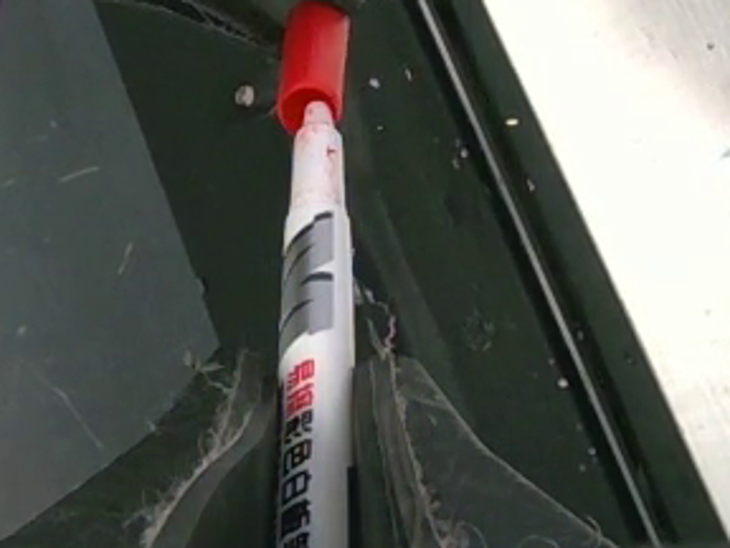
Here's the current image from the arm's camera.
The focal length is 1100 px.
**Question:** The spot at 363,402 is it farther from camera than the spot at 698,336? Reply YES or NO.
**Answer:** NO

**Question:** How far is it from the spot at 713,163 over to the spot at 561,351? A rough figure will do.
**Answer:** 8 cm

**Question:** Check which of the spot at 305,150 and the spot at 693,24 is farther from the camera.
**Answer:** the spot at 693,24

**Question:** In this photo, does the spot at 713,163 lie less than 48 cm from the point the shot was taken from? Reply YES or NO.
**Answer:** YES

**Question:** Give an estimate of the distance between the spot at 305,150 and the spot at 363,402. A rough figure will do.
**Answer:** 6 cm

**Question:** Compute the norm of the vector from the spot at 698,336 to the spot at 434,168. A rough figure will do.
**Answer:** 11 cm

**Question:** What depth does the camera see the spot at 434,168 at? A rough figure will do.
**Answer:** 40 cm

